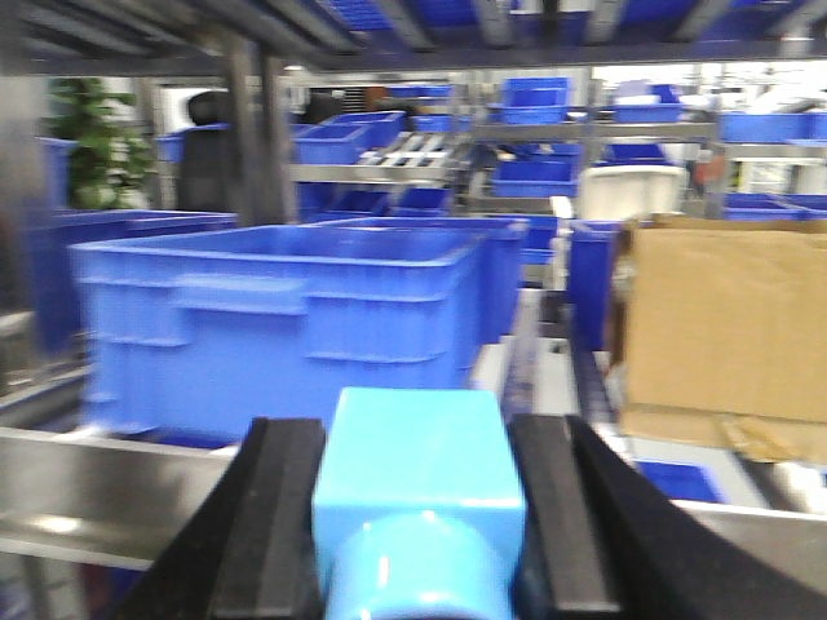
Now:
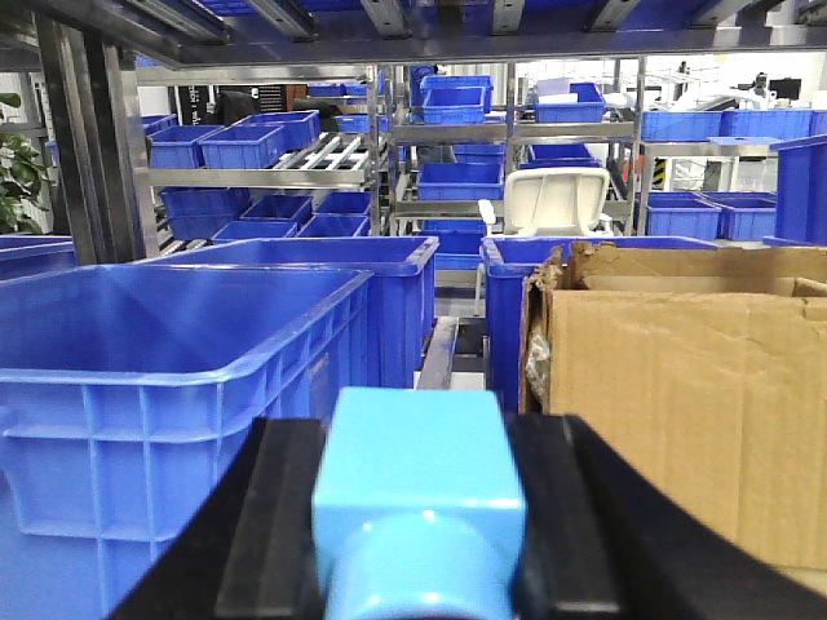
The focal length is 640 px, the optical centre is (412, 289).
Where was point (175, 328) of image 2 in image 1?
hidden
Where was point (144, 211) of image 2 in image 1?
[288, 192]
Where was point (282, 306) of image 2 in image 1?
hidden
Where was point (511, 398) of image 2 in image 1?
[595, 343]
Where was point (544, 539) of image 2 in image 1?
on the gripper
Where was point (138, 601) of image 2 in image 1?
on the gripper
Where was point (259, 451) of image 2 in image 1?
on the gripper
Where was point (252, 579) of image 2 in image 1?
on the gripper
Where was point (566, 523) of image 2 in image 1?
on the gripper
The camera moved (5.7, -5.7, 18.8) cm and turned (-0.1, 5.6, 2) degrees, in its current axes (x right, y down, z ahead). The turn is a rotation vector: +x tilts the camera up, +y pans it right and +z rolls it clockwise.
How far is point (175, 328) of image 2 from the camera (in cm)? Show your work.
Same point in image 1: hidden, so can't triangulate
Estimated depth ≈ 72.2 cm
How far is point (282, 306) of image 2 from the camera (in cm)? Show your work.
Same point in image 1: hidden, so can't triangulate
Estimated depth ≈ 70.5 cm
